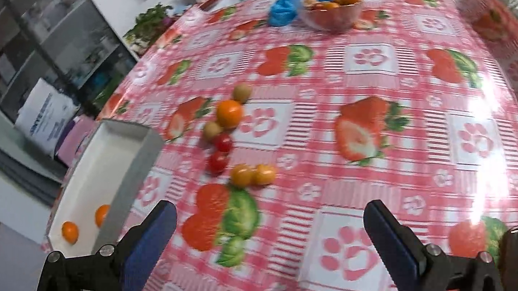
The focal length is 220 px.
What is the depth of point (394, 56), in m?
0.259
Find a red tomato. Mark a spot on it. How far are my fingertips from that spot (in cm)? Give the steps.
Where the fingertips would meet: at (271, 200), depth ≈ 12.9 cm
Red tomato: at (217, 163), depth ≈ 23.4 cm
Ahead = object depth - fingertip depth = 23.4 - 12.9 = 10.5 cm
Right of the fingertips ≈ -5.7 cm
Down from the fingertips ≈ -1.0 cm
Straight-line distance = √(ahead² + right² + down²) = √(10.5² + (-5.7)² + (-1.0)²) = 12.0 cm
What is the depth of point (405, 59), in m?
0.250
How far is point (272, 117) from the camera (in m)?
0.265
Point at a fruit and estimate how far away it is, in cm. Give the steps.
Location: (229, 111)
Edges: (229, 99), (229, 128)
Size in pixels = 128 - 99 = 29 px
Actual size ≈ 3.5 cm
Depth = focal length · actual size / size in pixels = 220 · 3.5 / 29 = 26.6 cm
